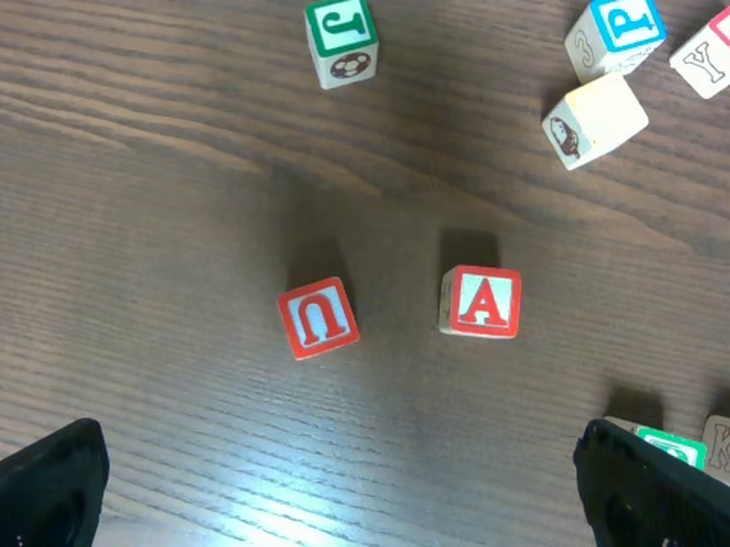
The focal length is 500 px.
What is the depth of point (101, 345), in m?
0.248
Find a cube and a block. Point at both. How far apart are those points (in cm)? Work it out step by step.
Cube: at (598, 116), depth ≈ 22.7 cm
Block: at (341, 31), depth ≈ 23.6 cm
Gap across the image ≈ 12.7 cm
Depth gap = 23.6 − 22.7 = 0.9 cm
Total distance = √(gap across the image² + depth gap²) = √(12.7² + 0.9²) = 12.7 cm
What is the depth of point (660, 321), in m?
0.245
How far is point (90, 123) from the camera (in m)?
0.264
